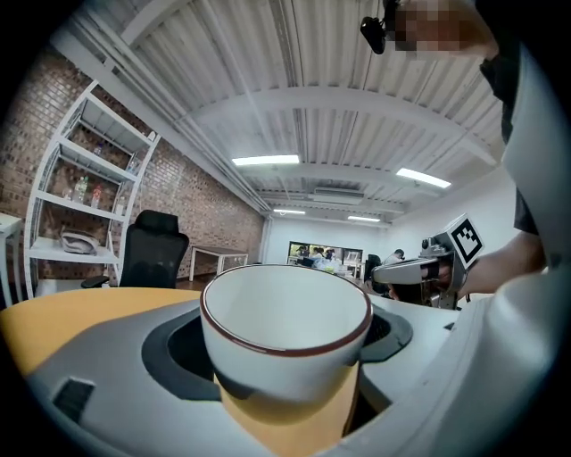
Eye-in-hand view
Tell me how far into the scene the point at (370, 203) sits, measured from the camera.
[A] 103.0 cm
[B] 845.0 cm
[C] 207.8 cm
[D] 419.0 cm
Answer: D
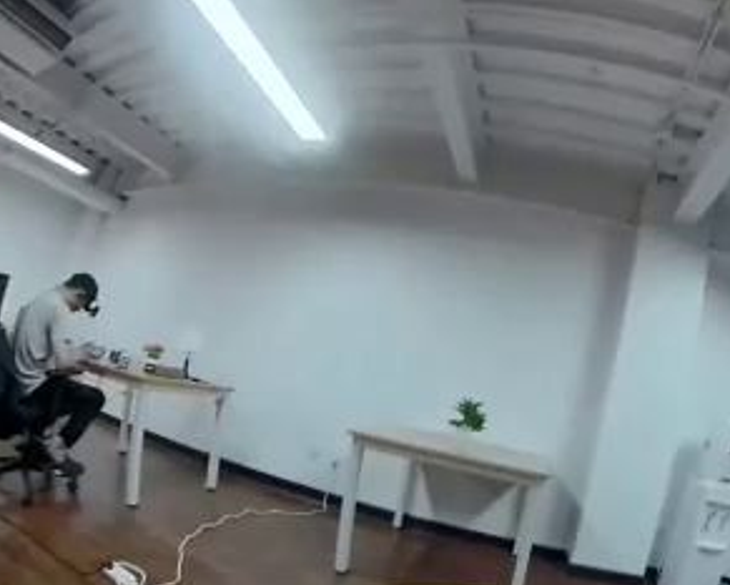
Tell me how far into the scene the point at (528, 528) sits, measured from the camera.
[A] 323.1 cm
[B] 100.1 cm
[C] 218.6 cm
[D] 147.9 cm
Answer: D
